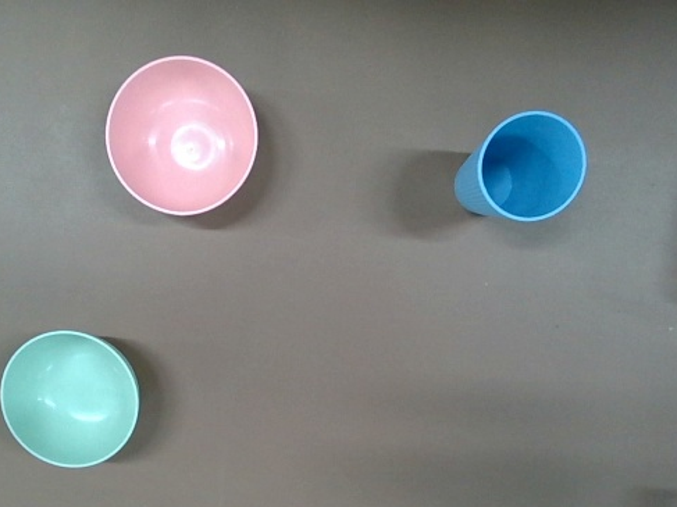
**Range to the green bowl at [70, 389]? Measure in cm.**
56.0 centimetres

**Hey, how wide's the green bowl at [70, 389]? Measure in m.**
0.130 metres

